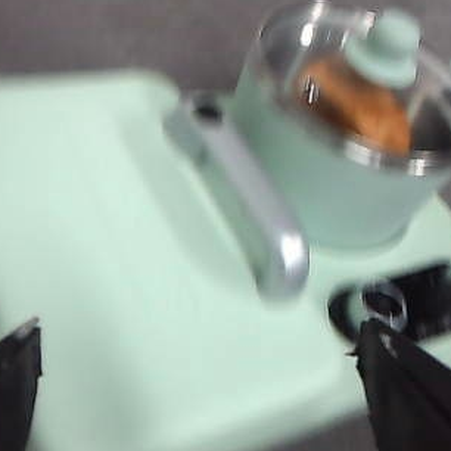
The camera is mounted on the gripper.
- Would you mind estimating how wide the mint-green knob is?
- That'd be about 1.7 inches.
